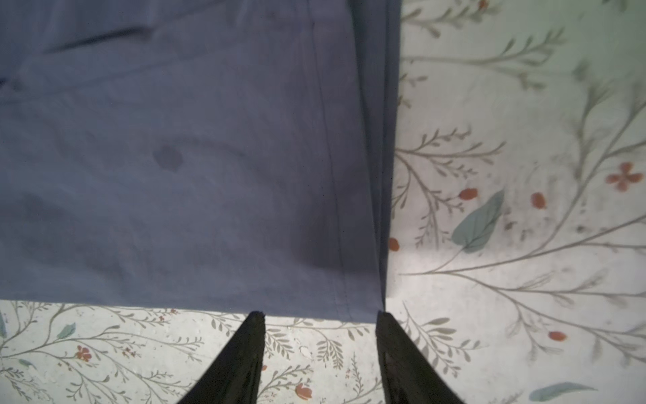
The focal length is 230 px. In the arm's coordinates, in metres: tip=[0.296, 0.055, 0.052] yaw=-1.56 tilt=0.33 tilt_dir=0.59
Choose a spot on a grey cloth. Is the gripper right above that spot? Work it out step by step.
Grey cloth: pixel (185, 174)
Where the gripper would land: (330, 275)
Error right in the picture ~ -0.071 m
Error up in the picture ~ 0.057 m
Picture right, in the arm's axes = (cos(yaw), sin(yaw)) = (cos(-1.56), sin(-1.56)) = (0.011, -1.000)
Picture up, in the arm's axes = (-sin(yaw), cos(yaw)) = (1.000, 0.011)
Move = error right * picture right + error up * picture up = -0.071 * (0.011, -1.000) + 0.057 * (1.000, 0.011) = (0.056, 0.072) m
Goal = tip + move = (0.296, 0.055) + (0.056, 0.072) = (0.352, 0.127) m
Length of the move = sqrt(0.056**2 + 0.072**2) = 0.091 m
Lined up (within 0.02 m)? 0.091 >= 0.02, so no
